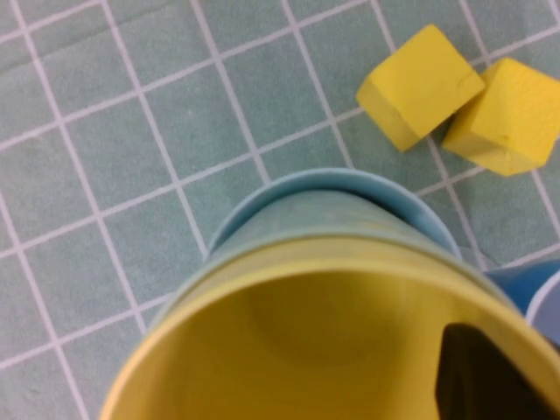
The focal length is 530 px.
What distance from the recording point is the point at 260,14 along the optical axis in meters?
0.270

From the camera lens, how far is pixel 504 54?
0.888 feet

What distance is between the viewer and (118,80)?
26.8 cm

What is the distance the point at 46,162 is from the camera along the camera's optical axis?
0.265 m

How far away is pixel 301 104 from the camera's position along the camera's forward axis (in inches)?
10.56

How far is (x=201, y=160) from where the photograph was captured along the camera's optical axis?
0.266 meters

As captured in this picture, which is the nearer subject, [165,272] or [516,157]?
[516,157]

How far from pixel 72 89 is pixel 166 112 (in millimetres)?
48

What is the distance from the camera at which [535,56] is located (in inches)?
10.69

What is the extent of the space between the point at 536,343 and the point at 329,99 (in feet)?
0.620

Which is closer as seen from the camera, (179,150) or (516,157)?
(516,157)

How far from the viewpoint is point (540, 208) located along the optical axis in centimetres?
26.8

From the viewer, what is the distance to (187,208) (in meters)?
0.262

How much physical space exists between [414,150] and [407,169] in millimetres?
10

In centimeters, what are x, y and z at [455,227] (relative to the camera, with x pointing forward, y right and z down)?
(26.6, 9.1, 0.6)

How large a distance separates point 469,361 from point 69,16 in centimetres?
25.7

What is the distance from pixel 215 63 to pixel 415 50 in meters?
0.098

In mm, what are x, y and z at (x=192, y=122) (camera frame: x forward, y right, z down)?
(267, -41, -47)

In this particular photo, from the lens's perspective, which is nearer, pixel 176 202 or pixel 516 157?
pixel 516 157

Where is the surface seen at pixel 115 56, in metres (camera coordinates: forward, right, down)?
(0.268, -0.079, -0.081)

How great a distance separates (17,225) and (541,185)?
10.31 inches
